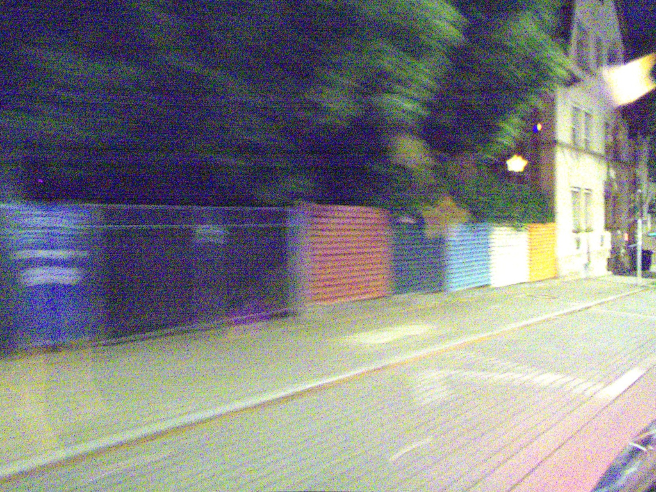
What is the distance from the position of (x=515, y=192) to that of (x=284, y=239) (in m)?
8.29

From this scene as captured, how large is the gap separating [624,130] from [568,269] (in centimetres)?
933

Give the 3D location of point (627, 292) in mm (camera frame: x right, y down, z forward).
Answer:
(8487, 1282, 11849)

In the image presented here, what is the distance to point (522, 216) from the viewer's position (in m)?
12.4

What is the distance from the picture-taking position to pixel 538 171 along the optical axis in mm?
14749

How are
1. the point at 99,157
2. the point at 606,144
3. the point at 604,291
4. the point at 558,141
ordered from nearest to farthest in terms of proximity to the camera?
the point at 99,157, the point at 604,291, the point at 558,141, the point at 606,144

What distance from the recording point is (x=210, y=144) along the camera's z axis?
613 centimetres

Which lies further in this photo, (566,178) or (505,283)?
(566,178)

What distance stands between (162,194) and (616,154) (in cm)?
2077

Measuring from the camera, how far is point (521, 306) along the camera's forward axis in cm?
898

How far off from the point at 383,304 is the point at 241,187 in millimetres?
3667

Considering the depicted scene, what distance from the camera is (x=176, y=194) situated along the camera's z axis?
759 inches

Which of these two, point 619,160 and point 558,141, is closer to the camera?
point 558,141

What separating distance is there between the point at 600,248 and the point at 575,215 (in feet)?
9.79

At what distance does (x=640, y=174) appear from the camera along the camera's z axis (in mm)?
22257

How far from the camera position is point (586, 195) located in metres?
15.9

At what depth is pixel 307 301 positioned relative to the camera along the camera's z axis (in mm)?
7196

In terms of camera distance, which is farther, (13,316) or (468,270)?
(468,270)

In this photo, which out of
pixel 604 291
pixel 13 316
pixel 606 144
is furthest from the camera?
pixel 606 144

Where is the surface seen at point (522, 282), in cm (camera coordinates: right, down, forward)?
(585, 106, 1251)

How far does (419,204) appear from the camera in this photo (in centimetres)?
886

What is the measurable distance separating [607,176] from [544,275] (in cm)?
716

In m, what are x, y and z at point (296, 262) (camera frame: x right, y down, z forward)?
(-0.55, 0.27, 7.09)
